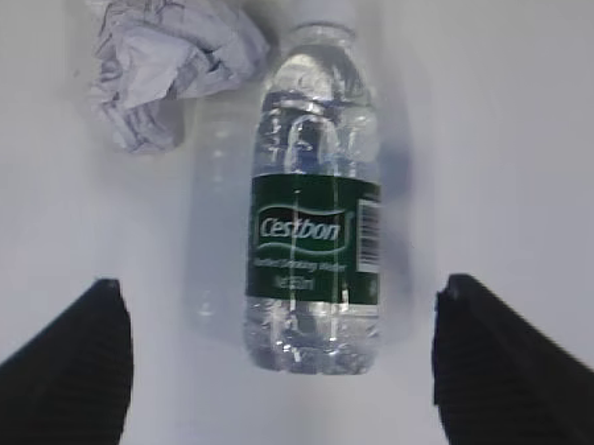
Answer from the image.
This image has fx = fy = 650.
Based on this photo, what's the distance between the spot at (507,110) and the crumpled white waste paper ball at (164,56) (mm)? It's about 173mm.
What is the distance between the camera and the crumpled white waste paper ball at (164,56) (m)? Its depth is about 0.299m.
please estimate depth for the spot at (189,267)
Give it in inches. The spot at (189,267) sits about 13.2in away.
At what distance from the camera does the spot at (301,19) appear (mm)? It's roughly 302mm from the lens.
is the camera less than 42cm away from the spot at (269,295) Yes.
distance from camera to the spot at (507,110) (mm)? That's 327mm.
